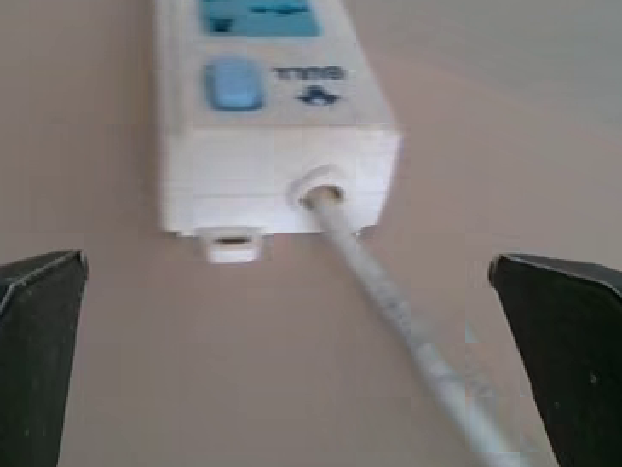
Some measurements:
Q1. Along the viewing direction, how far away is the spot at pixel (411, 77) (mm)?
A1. 274 mm

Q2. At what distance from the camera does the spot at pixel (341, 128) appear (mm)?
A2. 178 mm

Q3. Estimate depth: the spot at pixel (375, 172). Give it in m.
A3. 0.191 m

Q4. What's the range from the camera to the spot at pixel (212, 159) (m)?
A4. 0.174 m

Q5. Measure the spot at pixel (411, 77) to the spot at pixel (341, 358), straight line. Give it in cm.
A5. 13.9 cm

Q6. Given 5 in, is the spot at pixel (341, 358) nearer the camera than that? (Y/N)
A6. N

